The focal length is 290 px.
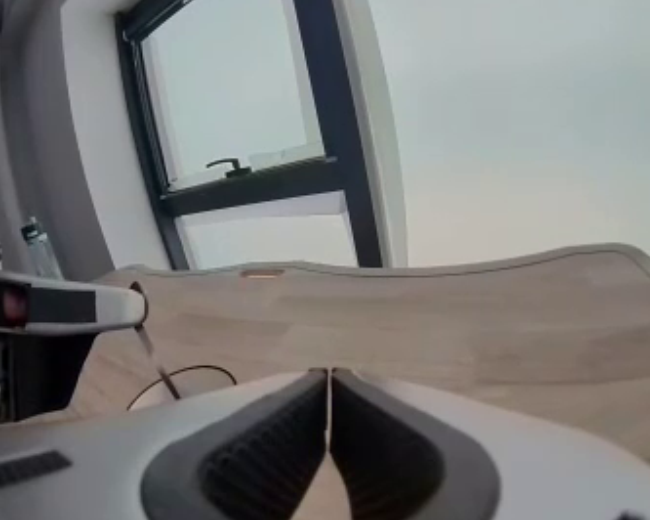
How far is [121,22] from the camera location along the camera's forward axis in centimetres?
89.8

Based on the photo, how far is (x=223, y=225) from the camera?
1.16 metres

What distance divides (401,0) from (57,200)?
1599 mm

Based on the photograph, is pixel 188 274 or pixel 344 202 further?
pixel 344 202

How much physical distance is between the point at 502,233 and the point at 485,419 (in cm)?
84.2

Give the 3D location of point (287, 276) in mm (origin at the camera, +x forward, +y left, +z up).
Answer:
(574, 72, -33)

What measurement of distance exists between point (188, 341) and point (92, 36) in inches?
52.67

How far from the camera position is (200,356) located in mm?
372

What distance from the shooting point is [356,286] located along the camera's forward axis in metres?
0.47

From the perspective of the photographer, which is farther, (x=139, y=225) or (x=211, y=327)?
(x=139, y=225)

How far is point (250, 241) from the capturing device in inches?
44.71

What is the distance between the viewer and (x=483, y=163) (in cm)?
71.2

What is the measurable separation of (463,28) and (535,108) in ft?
0.93

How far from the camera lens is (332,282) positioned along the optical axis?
0.50 m

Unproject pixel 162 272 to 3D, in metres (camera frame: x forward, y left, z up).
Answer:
(0.784, 0.461, -0.043)

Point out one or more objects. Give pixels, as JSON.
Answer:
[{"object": "spoon", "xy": [145, 337]}]

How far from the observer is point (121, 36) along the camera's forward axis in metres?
0.92

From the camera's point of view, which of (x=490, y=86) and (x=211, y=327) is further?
(x=490, y=86)
